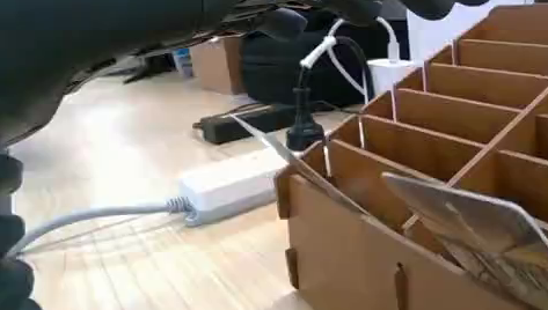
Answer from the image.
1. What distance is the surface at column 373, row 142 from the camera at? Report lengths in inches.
10.1in
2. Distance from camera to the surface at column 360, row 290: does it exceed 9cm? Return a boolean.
True
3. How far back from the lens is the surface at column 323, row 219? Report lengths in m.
0.223m
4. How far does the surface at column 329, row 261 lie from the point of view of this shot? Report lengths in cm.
22.8cm
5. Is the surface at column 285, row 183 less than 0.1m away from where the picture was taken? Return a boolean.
False
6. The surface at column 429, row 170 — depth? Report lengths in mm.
220mm
